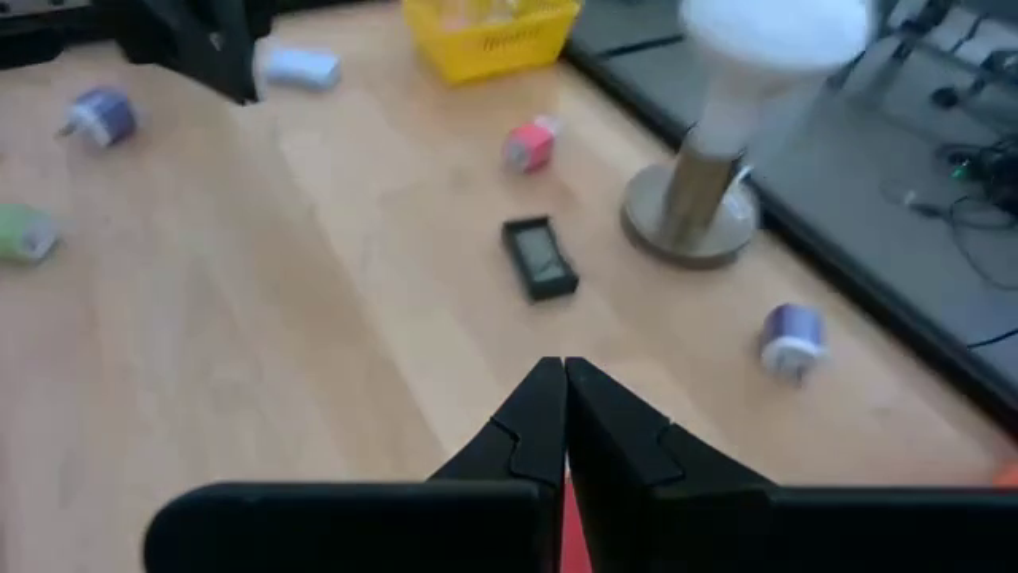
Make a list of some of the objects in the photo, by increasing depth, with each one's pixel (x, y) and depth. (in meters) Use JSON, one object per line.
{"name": "green bottle", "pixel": [27, 234], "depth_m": 0.310}
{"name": "black rectangular device", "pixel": [532, 244], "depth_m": 0.358}
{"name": "white table lamp", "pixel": [699, 212], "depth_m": 0.364}

